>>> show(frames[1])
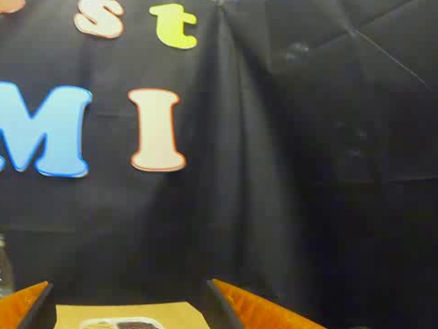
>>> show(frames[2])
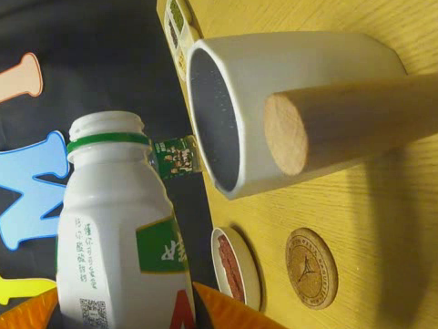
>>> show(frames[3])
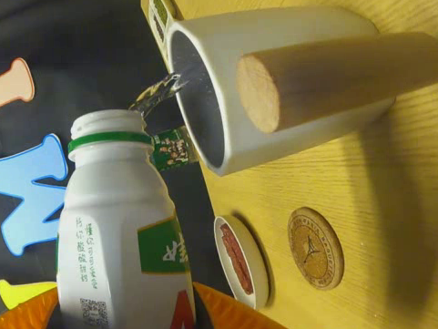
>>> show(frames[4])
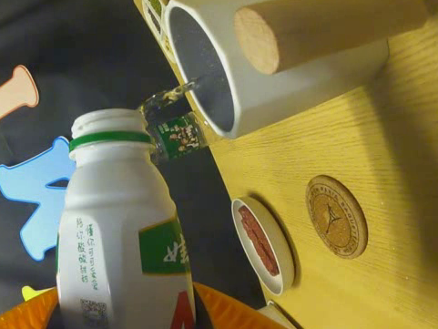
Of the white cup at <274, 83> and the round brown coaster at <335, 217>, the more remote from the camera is the round brown coaster.
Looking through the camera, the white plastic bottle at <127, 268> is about 9 cm away.
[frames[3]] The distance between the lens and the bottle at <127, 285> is 9 cm.
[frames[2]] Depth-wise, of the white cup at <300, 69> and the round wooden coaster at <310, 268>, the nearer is the white cup.
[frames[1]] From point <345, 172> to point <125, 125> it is 63 cm.
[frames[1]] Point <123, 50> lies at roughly 85 cm from the camera.
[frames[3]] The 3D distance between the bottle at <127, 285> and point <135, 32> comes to 88 cm.
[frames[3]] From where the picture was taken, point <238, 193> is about 41 cm away.
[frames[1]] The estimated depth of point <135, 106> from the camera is 83 cm.
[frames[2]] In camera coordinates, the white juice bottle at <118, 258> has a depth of 9 cm.
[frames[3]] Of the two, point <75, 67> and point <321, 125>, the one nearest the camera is point <321, 125>.
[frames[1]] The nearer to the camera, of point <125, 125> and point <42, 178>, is point <42, 178>.
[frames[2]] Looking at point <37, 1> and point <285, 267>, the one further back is point <37, 1>.
